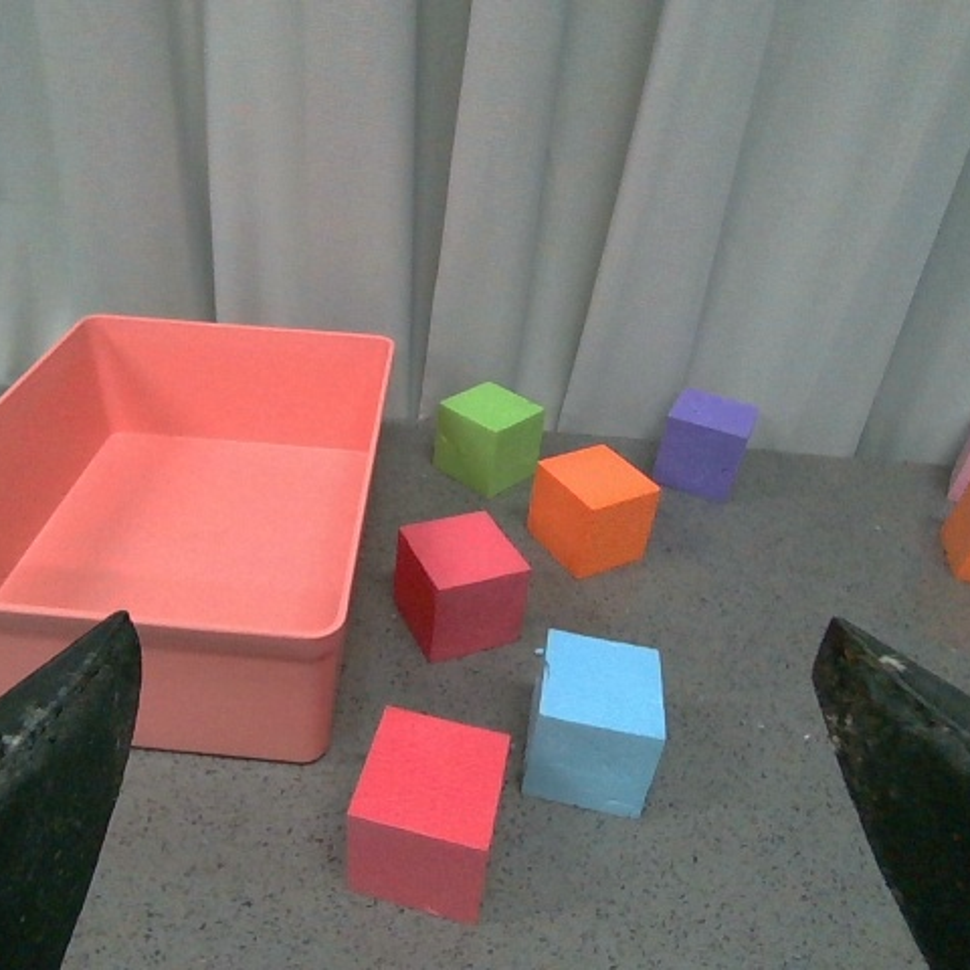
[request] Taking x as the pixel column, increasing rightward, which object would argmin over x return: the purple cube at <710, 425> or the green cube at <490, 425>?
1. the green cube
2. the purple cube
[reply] 1.
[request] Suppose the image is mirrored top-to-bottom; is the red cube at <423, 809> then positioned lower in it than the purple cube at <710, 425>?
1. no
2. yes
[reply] 1.
